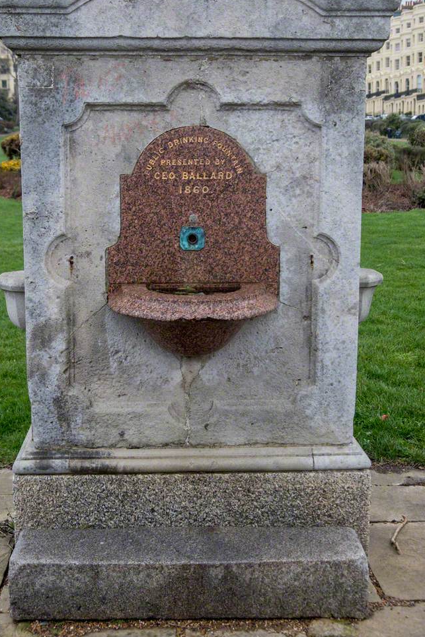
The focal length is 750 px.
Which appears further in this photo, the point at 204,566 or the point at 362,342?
the point at 362,342

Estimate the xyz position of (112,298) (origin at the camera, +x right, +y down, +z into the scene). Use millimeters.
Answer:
(-451, -92, 3363)

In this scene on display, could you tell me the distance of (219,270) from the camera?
3415 millimetres

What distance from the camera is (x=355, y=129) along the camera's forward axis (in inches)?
130

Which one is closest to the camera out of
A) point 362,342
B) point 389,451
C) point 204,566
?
point 204,566

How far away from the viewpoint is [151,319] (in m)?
3.04

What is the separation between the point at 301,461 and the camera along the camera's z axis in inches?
136

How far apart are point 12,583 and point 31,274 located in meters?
1.31

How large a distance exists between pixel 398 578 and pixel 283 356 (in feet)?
3.71

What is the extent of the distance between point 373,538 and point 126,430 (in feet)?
4.48

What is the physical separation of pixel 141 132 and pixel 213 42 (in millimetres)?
485

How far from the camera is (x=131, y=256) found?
133 inches

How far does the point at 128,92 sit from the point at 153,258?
73cm

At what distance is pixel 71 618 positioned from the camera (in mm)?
3179

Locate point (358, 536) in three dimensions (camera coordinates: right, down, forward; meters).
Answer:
(0.68, 1.02, 3.54)

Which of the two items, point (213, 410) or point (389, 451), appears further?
point (389, 451)

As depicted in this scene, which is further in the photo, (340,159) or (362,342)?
(362,342)

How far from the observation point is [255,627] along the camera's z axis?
10.3 feet

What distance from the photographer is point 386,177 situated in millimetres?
16385

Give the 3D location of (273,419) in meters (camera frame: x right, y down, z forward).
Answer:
(0.29, 0.47, 3.53)

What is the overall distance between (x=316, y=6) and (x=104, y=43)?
35.8 inches

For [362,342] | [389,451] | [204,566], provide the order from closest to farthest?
[204,566]
[389,451]
[362,342]

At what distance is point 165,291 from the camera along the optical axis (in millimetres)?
3425
